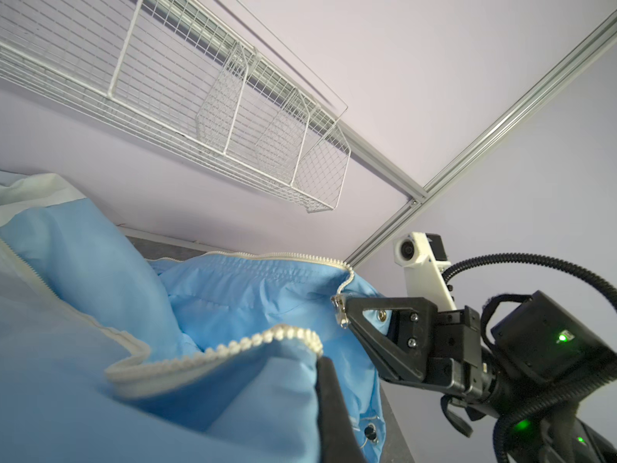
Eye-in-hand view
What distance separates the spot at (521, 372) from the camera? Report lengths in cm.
I'd estimate 23.8 centimetres.
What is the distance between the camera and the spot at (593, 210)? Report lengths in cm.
About 56.3 centimetres.
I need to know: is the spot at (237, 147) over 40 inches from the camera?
no
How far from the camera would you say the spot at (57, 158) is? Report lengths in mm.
The depth is 402 millimetres.
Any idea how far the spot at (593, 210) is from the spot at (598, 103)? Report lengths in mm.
Around 225 millimetres, point to point.
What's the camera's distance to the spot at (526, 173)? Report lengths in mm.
Roughly 649 millimetres from the viewpoint.
